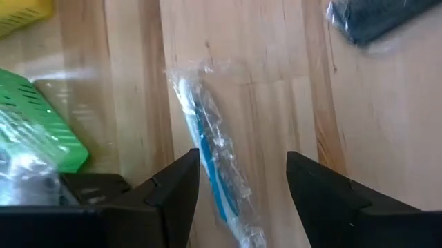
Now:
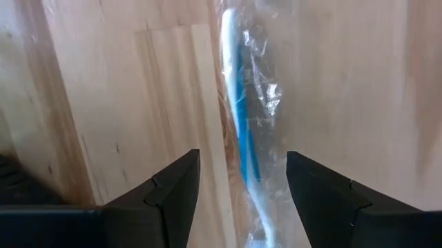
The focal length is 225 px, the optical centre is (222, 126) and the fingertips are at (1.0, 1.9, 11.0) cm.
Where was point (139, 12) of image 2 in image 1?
[245, 68]
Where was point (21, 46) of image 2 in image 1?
[143, 95]
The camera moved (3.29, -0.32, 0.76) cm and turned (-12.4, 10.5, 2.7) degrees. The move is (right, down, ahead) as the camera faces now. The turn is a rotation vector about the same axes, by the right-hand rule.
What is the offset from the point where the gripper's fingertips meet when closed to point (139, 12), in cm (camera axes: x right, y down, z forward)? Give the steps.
Same point in image 1: (245, 68)
Lens distortion: small
With the camera's turn undone = (245, 68) rotated by (12.4, -10.5, -2.7) degrees = (199, 12)
Disparity in x = 199 − 139 = 60 px
Pixels from centre = 199 − 222 = -23 px
Depth = (focal length × move right − pixels from centre × move ahead) / disparity = (225 × 3.29 − (-23) × 0.76) / 60 = (740.25 − (-17.48)) / 60 = 757.73 / 60 = 12.6 cm
Right of the camera = (x − centre x) × depth / focal length = (139 − 222) × 12.6 / 225 = -4.6 cm
Down from the camera = (y − centre y) × depth / focal length = (12 − 126) × 12.6 / 225 = -6.4 cm
From the fingertips = (right, down, depth) − fingertips = (-4.6, -6.4, 12.6) − (1.0, 1.9, 11.0) = (-5.6, -8.3, 1.6) cm
Between the fingers? no
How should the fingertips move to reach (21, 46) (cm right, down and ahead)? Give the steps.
Same point in image 1: (143, 95)
Lens distortion: small
With the camera's turn undone = (143, 95) rotated by (12.4, -10.5, -2.7) degrees = (84, 43)
Disparity in x = 84 − 21 = 63 px
Pixels from centre = 84 − 222 = -138 px
Depth = (focal length × move right − pixels from centre × move ahead) / disparity = (225 × 3.29 − (-138) × 0.76) / 63 = (740.25 − (-104.88)) / 63 = 845.13 / 63 = 13.4 cm
Right of the camera ≈ -12.2 cm
Down from the camera ≈ -4.9 cm
From the fingertips = (right, down, depth) − fingertips = (-12.2, -4.9, 13.4) − (1.0, 1.9, 11.0) = (-13.2, -6.8, 2.4) cm
Between the fingers? no
